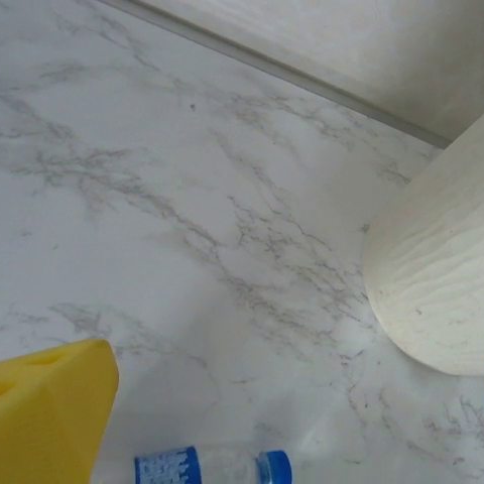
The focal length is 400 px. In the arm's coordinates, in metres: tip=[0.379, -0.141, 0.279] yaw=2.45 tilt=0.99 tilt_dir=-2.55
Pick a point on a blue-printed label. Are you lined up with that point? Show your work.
Blue-printed label: at (172, 466)
Where the gripper would land, going straight down: (172, 394)
Offset right in the picture ≈ 0.001 m
Offset up in the picture ≈ -0.047 m
Picture right, in the arm's axes = (cos(yaw), sin(yaw)) = (cos(2.45), sin(2.45)) = (-0.770, 0.638)
Picture up, in the arm's axes = (-sin(yaw), cos(yaw)) = (-0.638, -0.770)
Move = offset right · picture right + offset up · picture up = 0.001 · (-0.770, 0.638) + (-0.047) · (-0.638, -0.770) = (0.029, 0.037) m
Goal = tip + move = (0.379, -0.141) + (0.029, 0.037) = (0.408, -0.104) m
Distance to move = √(0.029² + 0.037²) = 0.047 m
Lined up (within 0.02 m)? 0.047 ≥ 0.02, so no
